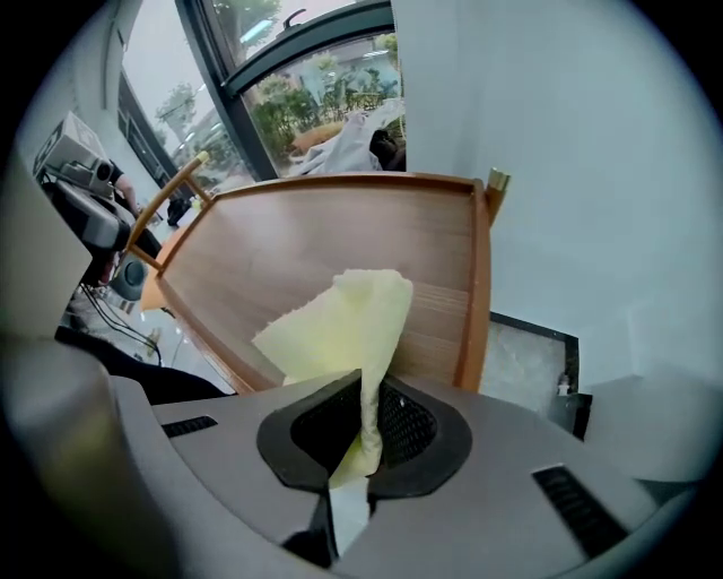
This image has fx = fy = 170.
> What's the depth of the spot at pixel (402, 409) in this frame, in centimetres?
7.5 centimetres
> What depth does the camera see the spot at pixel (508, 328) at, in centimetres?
68.7 centimetres
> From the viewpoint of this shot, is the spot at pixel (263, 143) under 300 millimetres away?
No
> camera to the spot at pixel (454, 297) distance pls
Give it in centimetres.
12.3 centimetres
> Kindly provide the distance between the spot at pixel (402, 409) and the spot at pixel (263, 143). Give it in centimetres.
124.0 centimetres
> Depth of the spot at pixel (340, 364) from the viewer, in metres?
0.114 metres
